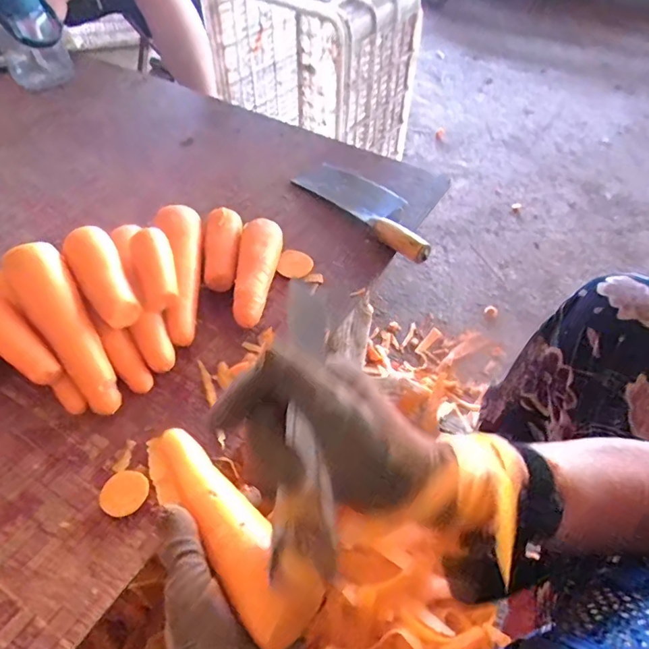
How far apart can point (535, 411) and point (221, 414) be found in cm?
40.2

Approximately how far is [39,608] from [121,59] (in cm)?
192.8

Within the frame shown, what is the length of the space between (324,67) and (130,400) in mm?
1002

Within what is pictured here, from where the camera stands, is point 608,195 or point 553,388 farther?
point 608,195

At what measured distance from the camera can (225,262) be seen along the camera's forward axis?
594 mm

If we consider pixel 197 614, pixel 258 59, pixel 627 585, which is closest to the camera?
pixel 197 614

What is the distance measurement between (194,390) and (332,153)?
485mm

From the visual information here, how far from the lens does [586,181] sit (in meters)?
1.315

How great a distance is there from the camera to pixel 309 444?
0.266 m

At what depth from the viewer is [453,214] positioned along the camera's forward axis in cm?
126.1

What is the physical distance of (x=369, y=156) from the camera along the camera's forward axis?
2.589 ft

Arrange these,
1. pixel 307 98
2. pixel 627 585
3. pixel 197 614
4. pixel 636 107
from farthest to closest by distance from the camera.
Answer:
pixel 636 107
pixel 307 98
pixel 627 585
pixel 197 614

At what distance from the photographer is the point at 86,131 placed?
836 millimetres

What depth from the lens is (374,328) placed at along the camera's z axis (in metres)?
1.014

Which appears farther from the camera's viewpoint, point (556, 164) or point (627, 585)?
point (556, 164)

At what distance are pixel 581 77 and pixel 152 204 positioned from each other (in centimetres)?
136.4

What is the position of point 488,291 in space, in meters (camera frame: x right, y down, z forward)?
(0.381, -0.078, 1.105)

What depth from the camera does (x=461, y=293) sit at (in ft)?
3.590

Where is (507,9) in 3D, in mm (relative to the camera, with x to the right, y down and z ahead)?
(780, -1342, 2025)

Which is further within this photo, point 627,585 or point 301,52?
point 301,52

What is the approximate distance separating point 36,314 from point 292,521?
374 millimetres

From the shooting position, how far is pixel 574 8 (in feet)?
5.600

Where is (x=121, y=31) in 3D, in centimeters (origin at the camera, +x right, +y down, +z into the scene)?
(-74.4, -107.2, 174.0)
